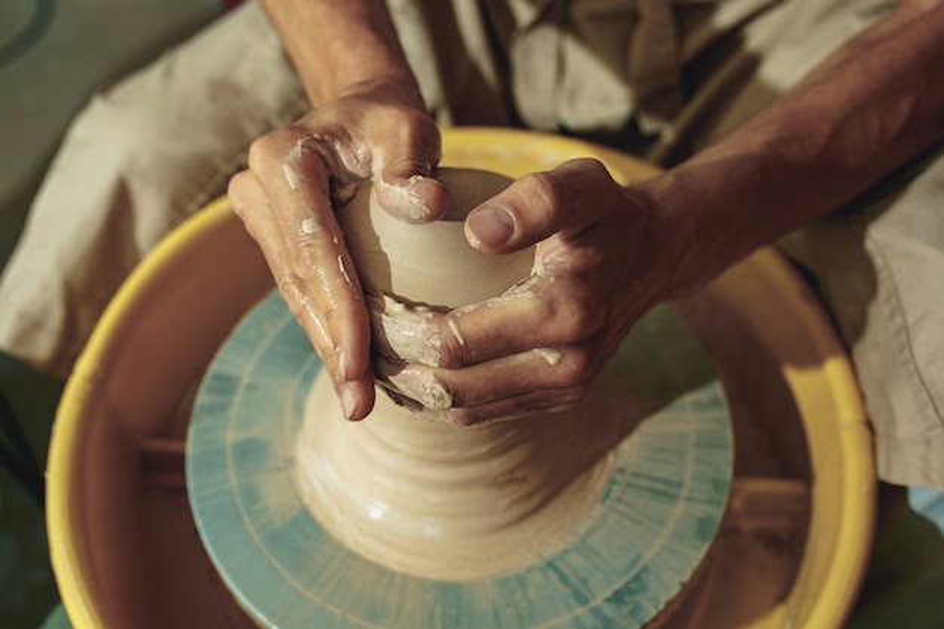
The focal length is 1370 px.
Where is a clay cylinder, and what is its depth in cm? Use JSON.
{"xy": [430, 248], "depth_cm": 61.5}
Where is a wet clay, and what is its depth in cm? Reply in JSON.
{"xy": [422, 456], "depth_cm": 69.8}
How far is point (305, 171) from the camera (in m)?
0.637
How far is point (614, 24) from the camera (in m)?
0.927
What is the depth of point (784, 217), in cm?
77.2
